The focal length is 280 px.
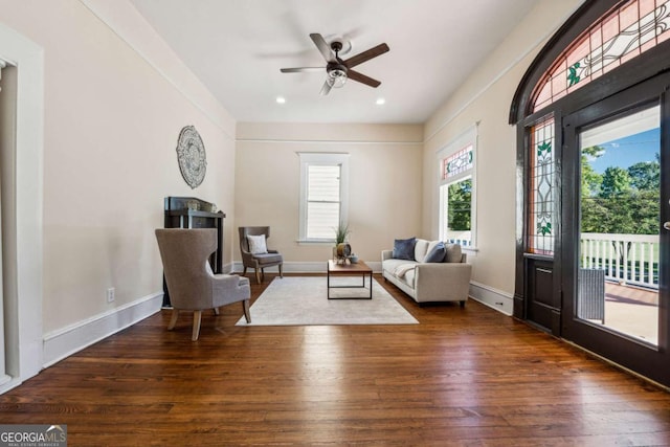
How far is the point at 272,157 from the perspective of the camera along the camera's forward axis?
20.2 feet

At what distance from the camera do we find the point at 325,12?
113 inches

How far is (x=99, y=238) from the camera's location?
2.50 metres

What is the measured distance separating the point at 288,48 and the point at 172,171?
216 centimetres

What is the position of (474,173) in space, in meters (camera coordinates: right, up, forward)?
(2.02, 0.73, 4.06)

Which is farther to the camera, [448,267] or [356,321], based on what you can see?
[448,267]

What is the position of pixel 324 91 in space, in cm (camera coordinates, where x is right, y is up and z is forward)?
(-15, 177, 376)

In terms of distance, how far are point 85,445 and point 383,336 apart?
2.07m

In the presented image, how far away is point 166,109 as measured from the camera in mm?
3516

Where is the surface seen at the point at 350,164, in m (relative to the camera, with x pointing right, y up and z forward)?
(0.34, 1.30, 6.20)

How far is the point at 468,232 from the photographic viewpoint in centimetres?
448

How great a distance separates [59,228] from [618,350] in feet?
13.8

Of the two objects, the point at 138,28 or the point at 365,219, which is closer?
the point at 138,28

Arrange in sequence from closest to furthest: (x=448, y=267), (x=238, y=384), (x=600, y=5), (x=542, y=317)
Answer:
(x=238, y=384), (x=600, y=5), (x=542, y=317), (x=448, y=267)

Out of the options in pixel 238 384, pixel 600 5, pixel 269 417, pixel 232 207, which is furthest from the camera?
pixel 232 207

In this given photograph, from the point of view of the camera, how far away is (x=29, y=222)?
6.08 ft

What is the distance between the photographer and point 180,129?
3.86m

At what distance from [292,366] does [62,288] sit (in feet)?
6.10

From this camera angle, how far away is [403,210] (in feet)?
20.5

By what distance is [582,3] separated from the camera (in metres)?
2.33

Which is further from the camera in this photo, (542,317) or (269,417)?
(542,317)

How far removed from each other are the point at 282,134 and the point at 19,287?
16.4 ft

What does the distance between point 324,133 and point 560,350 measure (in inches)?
209
